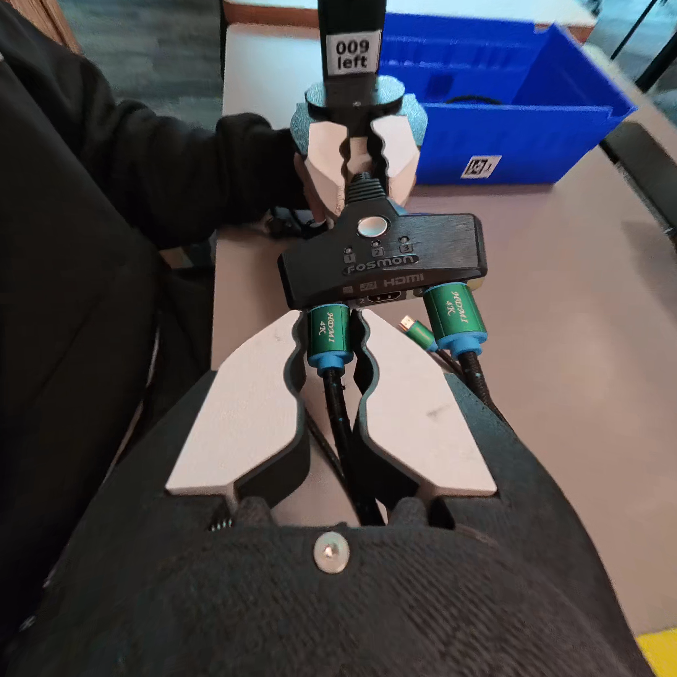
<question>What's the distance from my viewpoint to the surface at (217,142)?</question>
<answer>Estimated at 11.7 in.</answer>
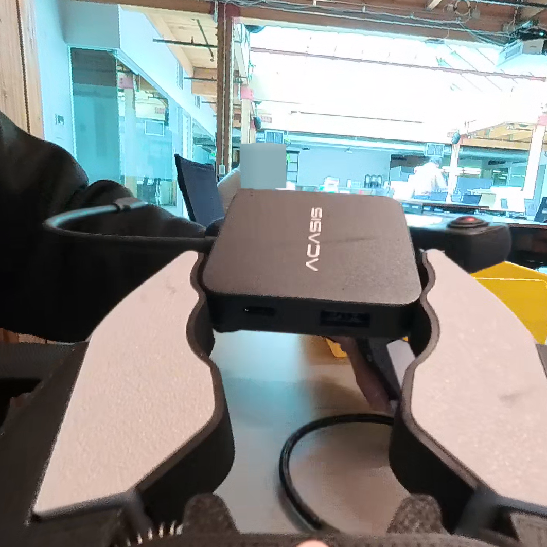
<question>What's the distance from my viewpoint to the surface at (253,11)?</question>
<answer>Estimated at 197.8 in.</answer>
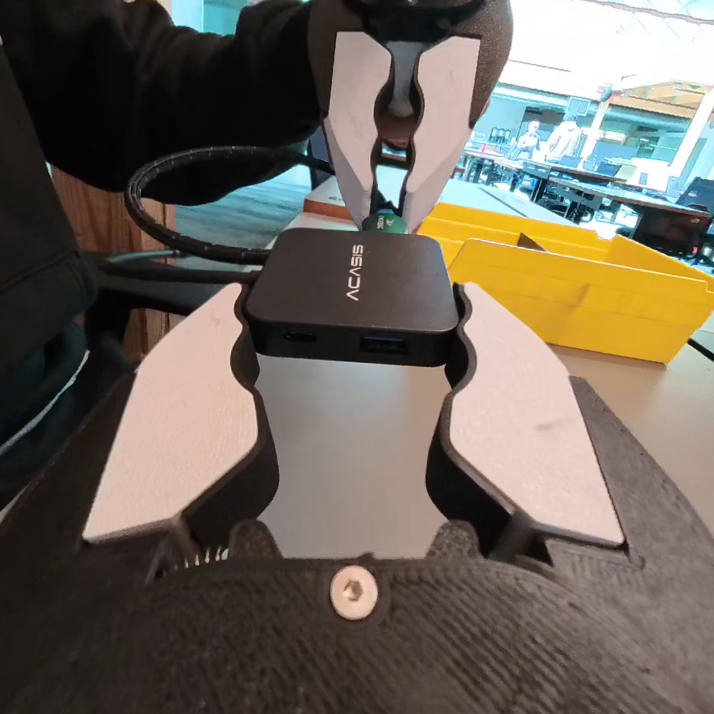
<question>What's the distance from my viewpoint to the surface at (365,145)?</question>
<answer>Estimated at 6.6 in.</answer>
